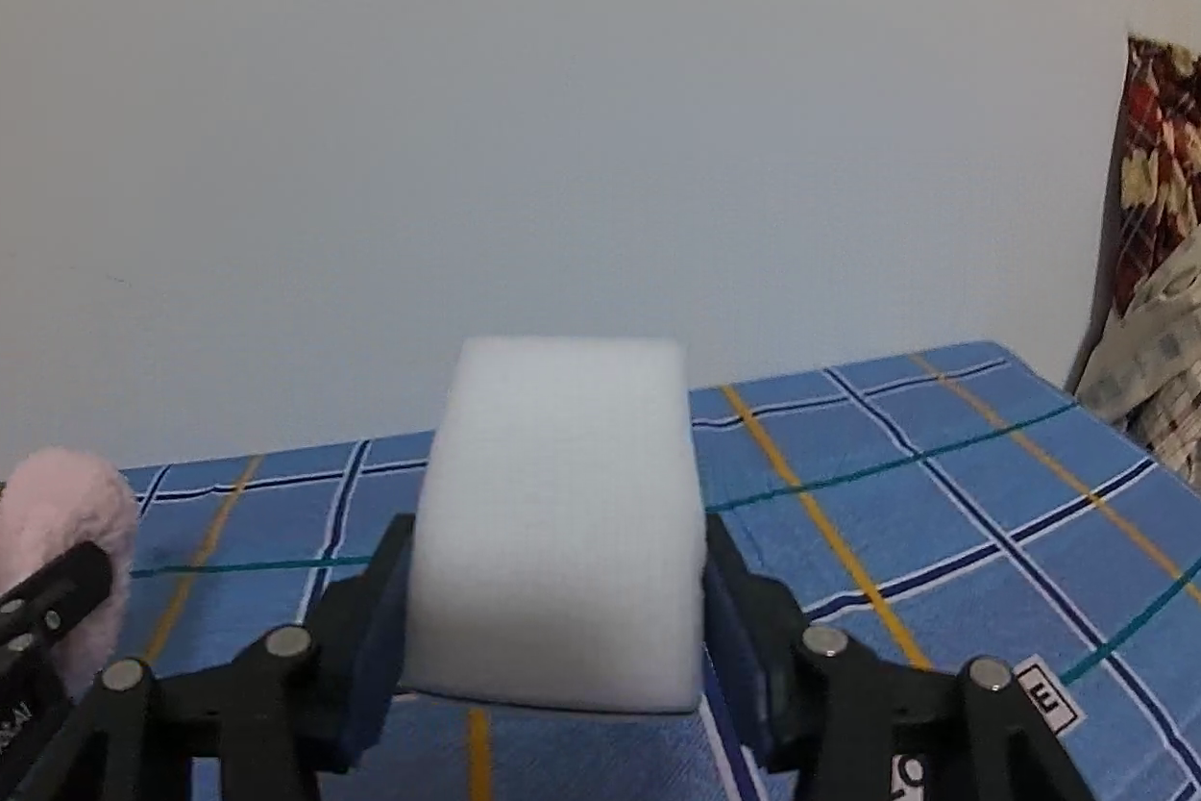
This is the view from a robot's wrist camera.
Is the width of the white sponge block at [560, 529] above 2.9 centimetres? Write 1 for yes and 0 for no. 1
